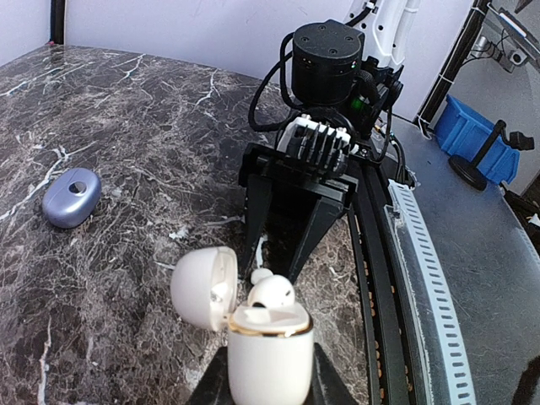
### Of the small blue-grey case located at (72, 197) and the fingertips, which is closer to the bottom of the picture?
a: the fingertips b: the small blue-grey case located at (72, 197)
a

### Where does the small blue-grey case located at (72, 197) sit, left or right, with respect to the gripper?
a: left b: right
a

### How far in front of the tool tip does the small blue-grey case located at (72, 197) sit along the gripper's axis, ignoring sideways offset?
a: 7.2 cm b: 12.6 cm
b

